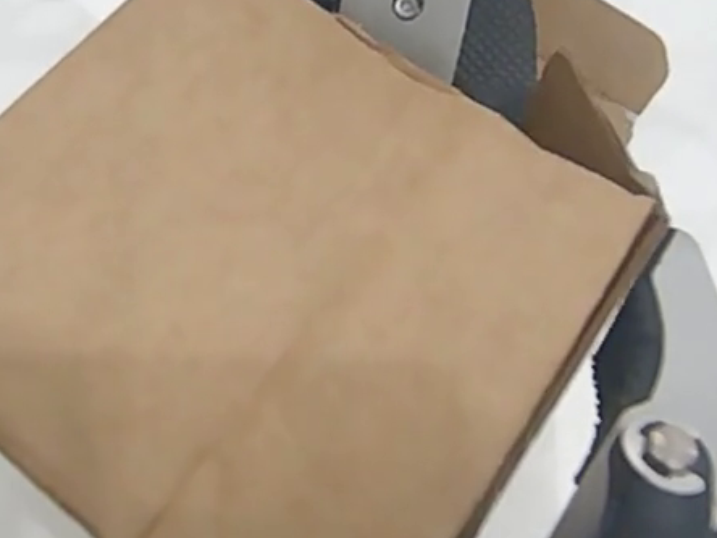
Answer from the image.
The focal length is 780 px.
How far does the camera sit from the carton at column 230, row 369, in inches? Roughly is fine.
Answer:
That's 4 inches.
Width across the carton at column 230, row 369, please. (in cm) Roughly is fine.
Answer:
I'd put it at 8 centimetres.
